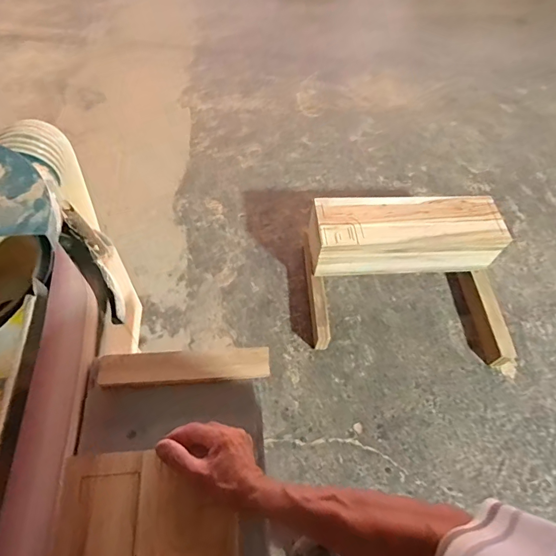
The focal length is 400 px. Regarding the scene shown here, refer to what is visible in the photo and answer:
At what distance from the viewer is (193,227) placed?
174.3cm

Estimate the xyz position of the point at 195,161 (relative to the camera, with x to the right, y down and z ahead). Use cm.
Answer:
(-40.0, -56.1, 192.1)

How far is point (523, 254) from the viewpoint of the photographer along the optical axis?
164.9cm

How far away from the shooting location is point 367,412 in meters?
1.36

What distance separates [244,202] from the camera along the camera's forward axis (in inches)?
72.44

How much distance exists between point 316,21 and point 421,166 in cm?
120.4

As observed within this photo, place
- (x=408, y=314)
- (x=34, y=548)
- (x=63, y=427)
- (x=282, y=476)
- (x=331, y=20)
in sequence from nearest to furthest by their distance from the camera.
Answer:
(x=34, y=548) → (x=63, y=427) → (x=282, y=476) → (x=408, y=314) → (x=331, y=20)

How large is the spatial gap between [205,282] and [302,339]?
1.481 ft

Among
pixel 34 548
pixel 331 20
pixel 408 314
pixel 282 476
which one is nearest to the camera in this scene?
pixel 34 548

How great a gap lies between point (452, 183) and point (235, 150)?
1.06 m

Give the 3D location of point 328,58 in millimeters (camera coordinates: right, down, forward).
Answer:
(310, -1332, 2420)

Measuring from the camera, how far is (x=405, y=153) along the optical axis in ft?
6.55

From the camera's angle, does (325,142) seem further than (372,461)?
Yes

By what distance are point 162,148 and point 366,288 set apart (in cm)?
121.3

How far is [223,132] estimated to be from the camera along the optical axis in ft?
6.66

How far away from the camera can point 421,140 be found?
78.24 inches

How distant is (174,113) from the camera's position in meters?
2.12

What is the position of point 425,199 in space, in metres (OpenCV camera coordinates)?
(0.539, -0.287, 1.450)

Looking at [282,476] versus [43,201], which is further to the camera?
[282,476]

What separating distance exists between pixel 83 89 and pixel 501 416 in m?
2.49

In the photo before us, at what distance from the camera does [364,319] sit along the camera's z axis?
1528 mm

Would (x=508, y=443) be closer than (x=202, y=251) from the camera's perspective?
Yes

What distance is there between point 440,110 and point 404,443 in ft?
5.89
